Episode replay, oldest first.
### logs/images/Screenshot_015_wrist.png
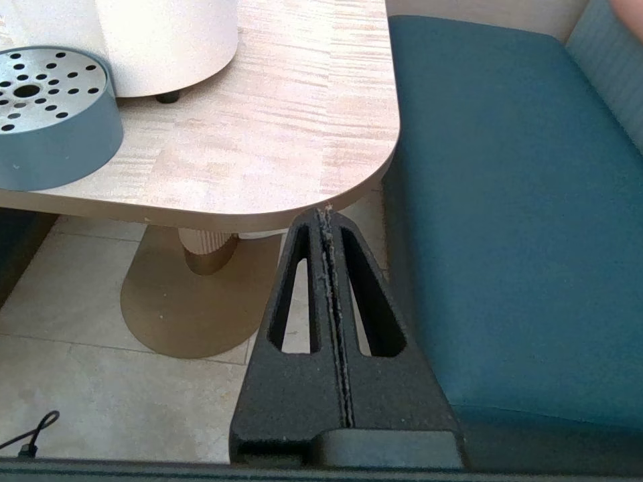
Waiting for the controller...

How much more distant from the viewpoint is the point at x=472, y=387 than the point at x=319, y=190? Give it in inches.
around 10.1 inches

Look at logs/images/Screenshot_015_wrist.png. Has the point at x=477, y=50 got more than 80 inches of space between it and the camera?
nope

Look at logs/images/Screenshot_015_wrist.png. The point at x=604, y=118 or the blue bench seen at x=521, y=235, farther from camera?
the point at x=604, y=118

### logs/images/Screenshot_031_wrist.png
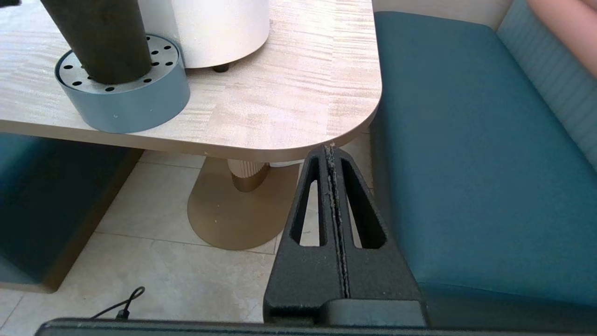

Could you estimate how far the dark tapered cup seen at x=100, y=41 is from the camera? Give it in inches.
around 10.2 inches

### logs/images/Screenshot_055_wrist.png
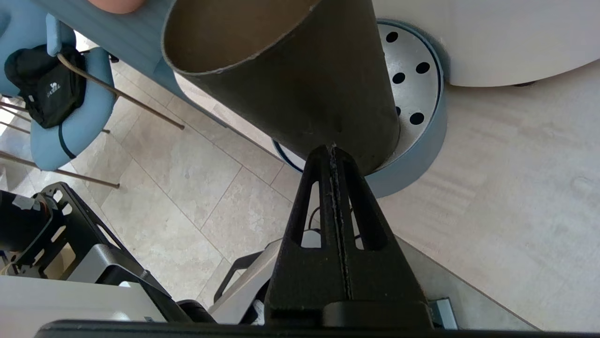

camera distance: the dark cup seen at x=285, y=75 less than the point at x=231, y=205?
yep

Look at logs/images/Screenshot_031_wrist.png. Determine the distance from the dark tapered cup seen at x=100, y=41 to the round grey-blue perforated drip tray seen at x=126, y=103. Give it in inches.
around 2.2 inches

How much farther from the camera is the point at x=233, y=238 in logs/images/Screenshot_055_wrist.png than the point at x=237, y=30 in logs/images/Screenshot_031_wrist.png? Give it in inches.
33.7 inches

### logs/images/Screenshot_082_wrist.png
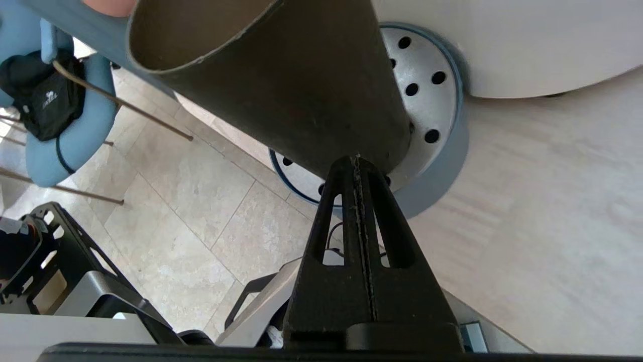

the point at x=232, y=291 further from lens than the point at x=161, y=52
yep

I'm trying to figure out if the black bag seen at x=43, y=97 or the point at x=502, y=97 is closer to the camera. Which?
the point at x=502, y=97

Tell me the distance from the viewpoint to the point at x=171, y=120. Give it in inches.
around 67.9 inches

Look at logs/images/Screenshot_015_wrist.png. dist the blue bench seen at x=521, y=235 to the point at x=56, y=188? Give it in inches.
around 28.6 inches

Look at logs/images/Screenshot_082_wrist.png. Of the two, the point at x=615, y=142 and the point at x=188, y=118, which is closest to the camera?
the point at x=615, y=142

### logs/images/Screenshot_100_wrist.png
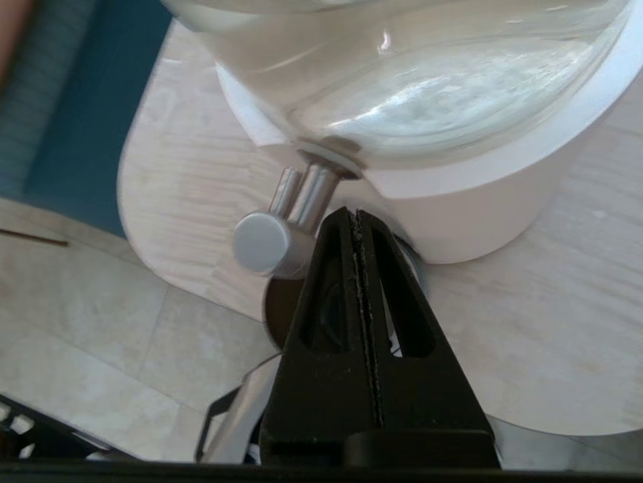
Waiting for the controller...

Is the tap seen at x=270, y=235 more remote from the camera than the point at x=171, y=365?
nope

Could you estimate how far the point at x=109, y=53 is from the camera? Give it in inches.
around 41.3 inches

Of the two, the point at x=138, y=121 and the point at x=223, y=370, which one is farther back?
the point at x=223, y=370

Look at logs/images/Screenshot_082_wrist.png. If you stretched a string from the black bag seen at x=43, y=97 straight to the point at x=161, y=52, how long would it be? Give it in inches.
around 63.4 inches

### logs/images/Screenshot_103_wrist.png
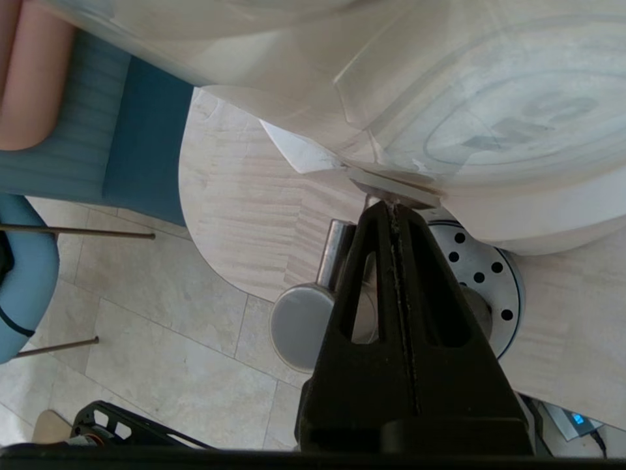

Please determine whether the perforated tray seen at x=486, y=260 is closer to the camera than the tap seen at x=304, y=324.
nope

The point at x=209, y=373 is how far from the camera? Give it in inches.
around 59.3 inches

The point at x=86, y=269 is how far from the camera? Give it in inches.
around 75.0 inches

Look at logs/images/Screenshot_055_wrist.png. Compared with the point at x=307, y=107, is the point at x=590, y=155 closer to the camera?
nope

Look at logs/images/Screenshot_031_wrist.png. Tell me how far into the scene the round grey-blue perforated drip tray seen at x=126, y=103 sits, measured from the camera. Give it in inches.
around 11.4 inches

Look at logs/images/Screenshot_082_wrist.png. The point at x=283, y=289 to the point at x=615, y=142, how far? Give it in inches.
around 29.9 inches

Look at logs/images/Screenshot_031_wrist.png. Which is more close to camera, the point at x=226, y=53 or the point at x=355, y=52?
the point at x=226, y=53

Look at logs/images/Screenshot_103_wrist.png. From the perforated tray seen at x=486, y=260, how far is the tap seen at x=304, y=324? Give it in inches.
around 8.5 inches

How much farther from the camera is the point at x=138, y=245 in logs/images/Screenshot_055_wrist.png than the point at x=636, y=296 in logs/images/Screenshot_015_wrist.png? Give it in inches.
29.7 inches

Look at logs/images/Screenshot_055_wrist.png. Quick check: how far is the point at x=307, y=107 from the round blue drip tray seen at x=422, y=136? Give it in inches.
around 3.5 inches

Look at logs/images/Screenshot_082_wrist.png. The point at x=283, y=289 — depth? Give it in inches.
around 32.3 inches

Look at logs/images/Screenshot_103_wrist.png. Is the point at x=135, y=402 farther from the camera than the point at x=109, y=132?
yep

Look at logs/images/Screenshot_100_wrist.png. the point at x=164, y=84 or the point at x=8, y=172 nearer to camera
the point at x=164, y=84

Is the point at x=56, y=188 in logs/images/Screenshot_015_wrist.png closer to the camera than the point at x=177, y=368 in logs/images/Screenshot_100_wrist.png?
yep

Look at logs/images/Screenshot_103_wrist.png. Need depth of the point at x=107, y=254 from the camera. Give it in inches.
around 72.2 inches

